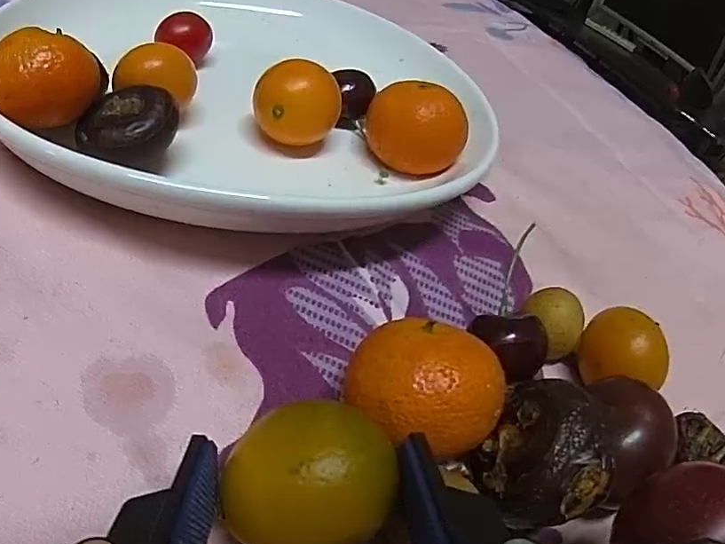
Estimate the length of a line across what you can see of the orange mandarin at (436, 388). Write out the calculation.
Actual size ≈ 4.2 cm
Edges: (351, 358), (501, 411)
Size in pixels = √((501 - 351)² + (411 - 358)²) = 159 px
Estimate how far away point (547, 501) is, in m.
0.121
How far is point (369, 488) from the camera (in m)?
0.113
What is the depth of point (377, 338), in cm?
14.1
